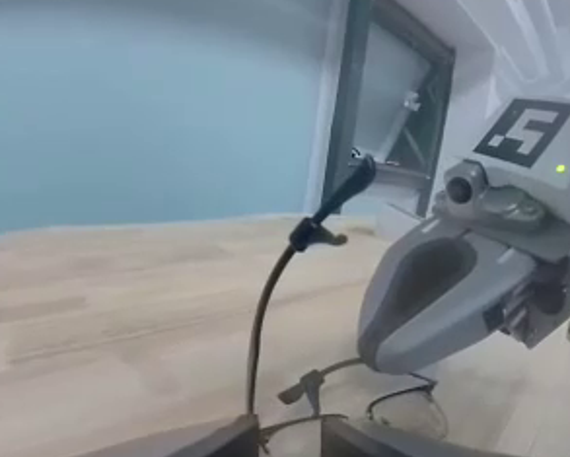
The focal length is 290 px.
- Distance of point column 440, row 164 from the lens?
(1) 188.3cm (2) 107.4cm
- 1
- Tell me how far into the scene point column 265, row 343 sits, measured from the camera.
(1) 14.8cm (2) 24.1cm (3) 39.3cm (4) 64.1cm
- 2
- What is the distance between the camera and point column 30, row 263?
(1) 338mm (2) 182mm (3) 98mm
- 1
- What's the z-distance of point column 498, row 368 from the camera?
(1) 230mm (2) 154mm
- 1
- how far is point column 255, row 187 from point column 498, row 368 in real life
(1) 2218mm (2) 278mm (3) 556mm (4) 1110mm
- 4
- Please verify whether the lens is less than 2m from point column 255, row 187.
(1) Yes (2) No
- 1
